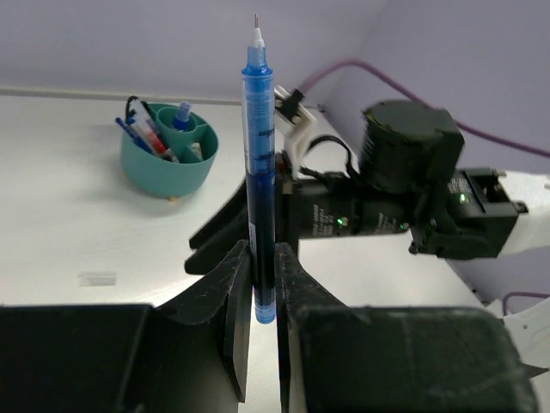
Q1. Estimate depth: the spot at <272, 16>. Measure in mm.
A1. Somewhere near 744 millimetres.

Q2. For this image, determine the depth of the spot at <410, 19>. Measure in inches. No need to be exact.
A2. Its depth is about 33 inches.

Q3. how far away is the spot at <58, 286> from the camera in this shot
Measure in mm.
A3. The depth is 403 millimetres.

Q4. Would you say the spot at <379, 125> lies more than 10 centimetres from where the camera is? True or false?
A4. true

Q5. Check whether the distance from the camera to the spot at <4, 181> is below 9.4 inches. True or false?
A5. false

